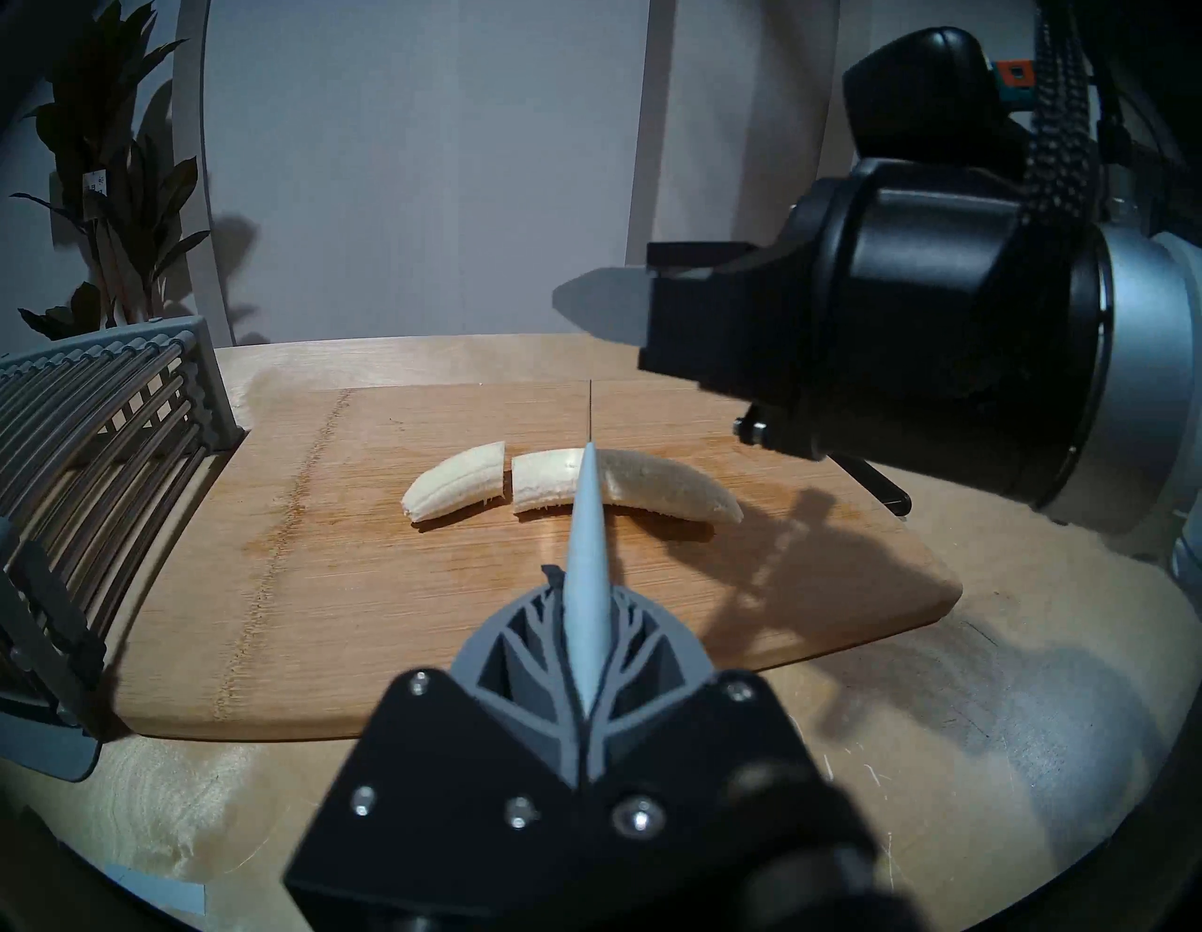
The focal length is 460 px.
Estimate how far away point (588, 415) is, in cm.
32.2
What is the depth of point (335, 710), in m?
0.138
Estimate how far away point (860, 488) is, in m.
0.269
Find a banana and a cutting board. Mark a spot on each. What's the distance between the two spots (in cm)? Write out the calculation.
Banana: at (469, 477), depth: about 21.6 cm
Cutting board: at (298, 590), depth: about 17.5 cm
Difference in the image plane: about 7.7 cm
Depth difference = 21.6 - 17.5 = 4.1 cm
Total distance = sqrt(difference in the image plane^2 + depth difference^2) = sqrt(7.7^2 + 4.1^2) = 8.7 cm
